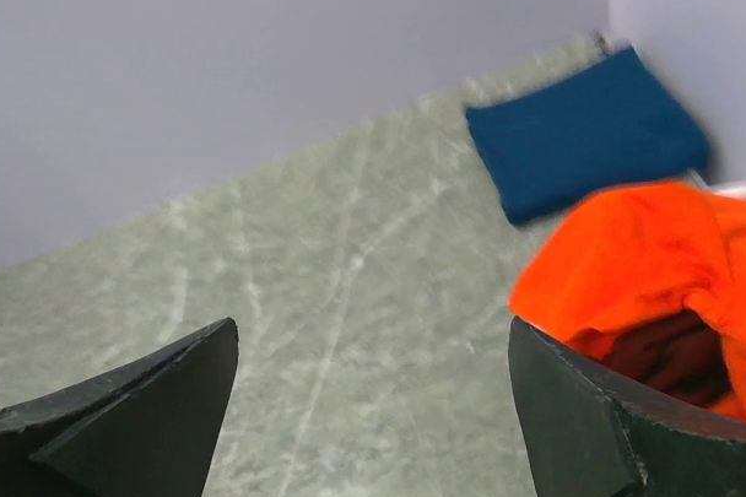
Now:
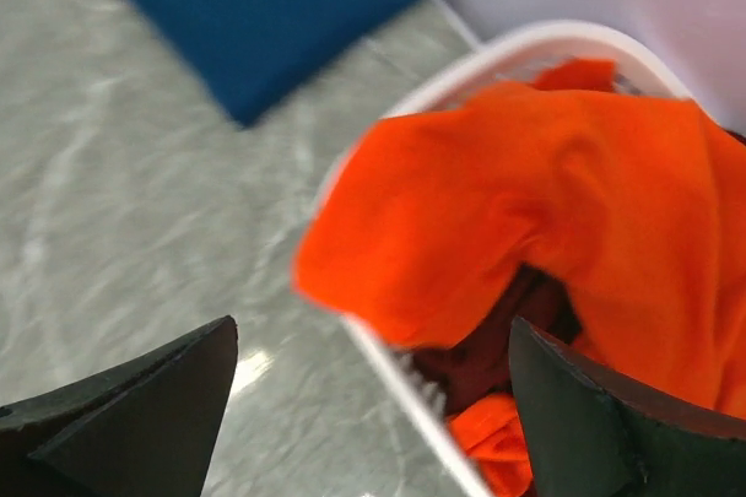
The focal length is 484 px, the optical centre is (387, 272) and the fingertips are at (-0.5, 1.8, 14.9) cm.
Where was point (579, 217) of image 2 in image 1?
[740, 283]
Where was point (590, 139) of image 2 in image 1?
out of view
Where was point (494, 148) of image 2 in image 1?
[677, 218]
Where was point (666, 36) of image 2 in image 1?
out of view
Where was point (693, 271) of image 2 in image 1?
out of view
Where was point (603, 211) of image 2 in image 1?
out of view
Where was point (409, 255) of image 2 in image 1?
[589, 283]
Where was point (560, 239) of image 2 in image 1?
[718, 295]
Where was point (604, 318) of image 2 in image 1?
out of view
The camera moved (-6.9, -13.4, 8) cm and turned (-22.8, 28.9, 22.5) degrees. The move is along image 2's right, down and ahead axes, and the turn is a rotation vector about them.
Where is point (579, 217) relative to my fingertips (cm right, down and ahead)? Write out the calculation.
Match in image 1: (740, 283)
Lens distortion: small
Corrected for the turn = (740, 283) rotated by (22.8, -28.9, -22.5) degrees = (414, 16)
Parallax in y = 16 − 217 = -201 px
Pixels from centre = 16 − 272 = -256 px
Depth = (focal length × move down − pixels from centre × move ahead) / parallax = (484 × (-13.4) − (-256) × 8) / (-201) = (-6485.6 − (-2048)) / (-201) = -4437.6 / (-201) = 22.1 cm
Right of the camera = (x − centre x) × depth / focal length = (579 − 387) × 22.1 / 484 = 8.8 cm
Down from the camera = (y − centre y) × depth / focal length = (217 − 272) × 22.1 / 484 = -2.5 cm
Offset = (right, down, depth) − fingertips = (8.8, -2.5, 22.1) − (-0.5, 1.8, 14.9) = (9.3, -4.3, 7.2) cm
Is that point where the fingertips would close? no
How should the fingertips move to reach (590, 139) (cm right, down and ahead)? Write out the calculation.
Match in image 1: out of view, so can't triangulate
Estimated depth ≈ 21.6 cm
Right of the camera = (x − centre x) × depth / focal length = (590 − 387) × 21.6 / 484 = 9.1 cm
Down from the camera = (y − centre y) × depth / focal length = (139 − 272) × 21.6 / 484 = -5.9 cm
Offset = (right, down, depth) − fingertips = (9.1, -5.9, 21.6) − (-0.5, 1.8, 14.9) = (9.6, -7.7, 6.7) cm
Is that point where the fingertips would close? no
